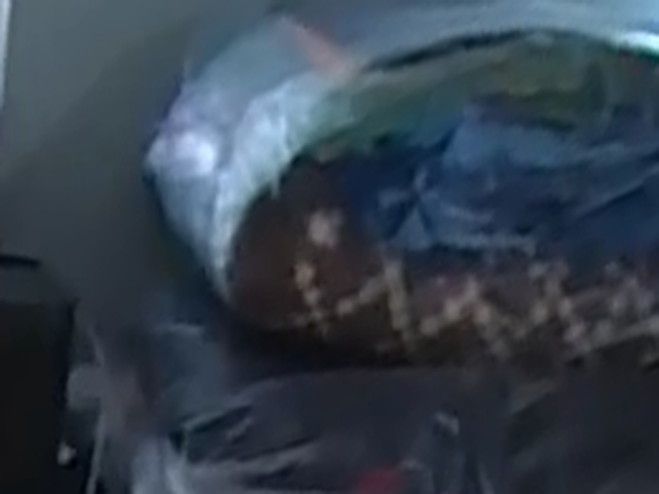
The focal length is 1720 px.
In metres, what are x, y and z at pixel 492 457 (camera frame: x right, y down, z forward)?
(0.089, 0.115, 0.948)

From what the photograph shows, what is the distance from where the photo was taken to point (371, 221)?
893mm

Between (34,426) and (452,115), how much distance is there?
31.4 cm

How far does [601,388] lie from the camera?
39.29 inches

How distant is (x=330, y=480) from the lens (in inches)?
36.65

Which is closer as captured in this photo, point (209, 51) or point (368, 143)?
point (368, 143)

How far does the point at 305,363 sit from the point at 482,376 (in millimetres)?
103

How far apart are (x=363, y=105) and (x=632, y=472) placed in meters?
0.24

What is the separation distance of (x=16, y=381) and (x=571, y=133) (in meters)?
0.34

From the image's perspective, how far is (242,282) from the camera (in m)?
0.92

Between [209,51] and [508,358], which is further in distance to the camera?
[209,51]

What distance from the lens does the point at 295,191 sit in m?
0.91

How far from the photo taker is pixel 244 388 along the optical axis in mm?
945

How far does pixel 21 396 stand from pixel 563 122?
1.118ft

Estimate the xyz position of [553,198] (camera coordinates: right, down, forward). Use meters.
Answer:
(0.119, -0.025, 0.929)

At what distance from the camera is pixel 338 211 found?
88.8 centimetres

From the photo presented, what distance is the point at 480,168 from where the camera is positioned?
0.90 meters

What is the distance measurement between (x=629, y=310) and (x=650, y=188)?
73 mm

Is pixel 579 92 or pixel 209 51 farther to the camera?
pixel 209 51

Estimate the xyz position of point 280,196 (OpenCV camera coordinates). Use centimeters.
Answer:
(-2.6, -2.6, 90.0)

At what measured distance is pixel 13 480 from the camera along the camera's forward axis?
1025 millimetres
